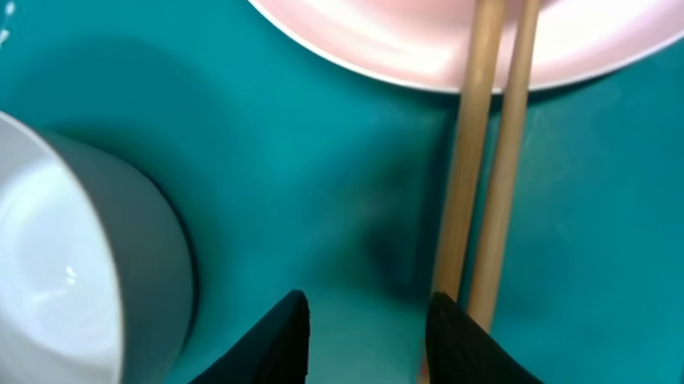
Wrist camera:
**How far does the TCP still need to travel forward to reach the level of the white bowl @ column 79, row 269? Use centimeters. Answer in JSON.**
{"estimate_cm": 4.0}

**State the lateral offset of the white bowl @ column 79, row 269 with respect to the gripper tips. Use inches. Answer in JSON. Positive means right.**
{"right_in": -4.3}

